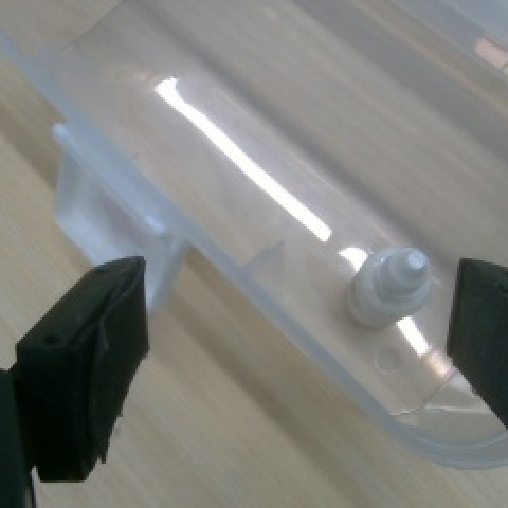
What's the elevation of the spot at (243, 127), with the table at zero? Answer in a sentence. The spot at (243, 127) is 0.0 cm above the table.
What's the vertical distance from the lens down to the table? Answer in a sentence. The lens's height over the table is 25.0 cm.
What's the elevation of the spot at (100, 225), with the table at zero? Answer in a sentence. The spot at (100, 225) is 5.8 cm above the table.
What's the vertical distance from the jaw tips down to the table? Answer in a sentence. To bring its tips level with the table, the hand must descend 13.9 cm.
